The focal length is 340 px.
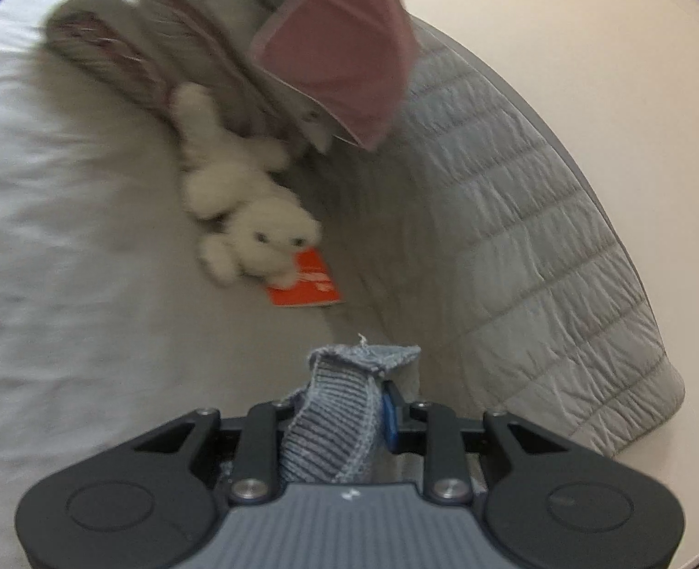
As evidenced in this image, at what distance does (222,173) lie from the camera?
41.3cm

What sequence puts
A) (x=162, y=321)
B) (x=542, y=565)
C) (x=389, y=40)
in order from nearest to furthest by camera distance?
1. (x=542, y=565)
2. (x=162, y=321)
3. (x=389, y=40)

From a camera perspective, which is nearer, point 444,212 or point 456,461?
point 456,461

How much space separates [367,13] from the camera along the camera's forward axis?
33.2 centimetres

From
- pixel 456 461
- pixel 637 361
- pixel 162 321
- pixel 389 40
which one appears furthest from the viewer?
pixel 637 361

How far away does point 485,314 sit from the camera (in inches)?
22.31

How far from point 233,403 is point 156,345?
100 mm

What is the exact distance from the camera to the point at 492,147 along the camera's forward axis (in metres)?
0.666

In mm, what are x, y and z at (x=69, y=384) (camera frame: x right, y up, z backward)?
(-203, -67, -178)

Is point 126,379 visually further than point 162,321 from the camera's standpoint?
No

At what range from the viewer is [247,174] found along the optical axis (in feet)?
1.447

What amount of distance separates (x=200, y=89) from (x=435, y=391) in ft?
1.919

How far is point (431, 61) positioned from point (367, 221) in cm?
52.9

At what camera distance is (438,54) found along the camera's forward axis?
0.778m

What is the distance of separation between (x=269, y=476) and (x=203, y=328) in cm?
30.8

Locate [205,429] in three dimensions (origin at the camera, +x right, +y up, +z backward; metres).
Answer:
(-0.039, -0.038, -0.080)

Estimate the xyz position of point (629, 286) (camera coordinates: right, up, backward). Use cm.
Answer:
(55.8, 0.8, -51.6)

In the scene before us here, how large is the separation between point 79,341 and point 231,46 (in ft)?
1.368

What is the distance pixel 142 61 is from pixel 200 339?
424 millimetres

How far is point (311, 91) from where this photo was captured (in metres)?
0.406

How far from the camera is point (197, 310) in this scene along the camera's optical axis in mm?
342

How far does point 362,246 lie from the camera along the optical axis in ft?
2.161

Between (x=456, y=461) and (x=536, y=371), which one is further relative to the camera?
(x=536, y=371)
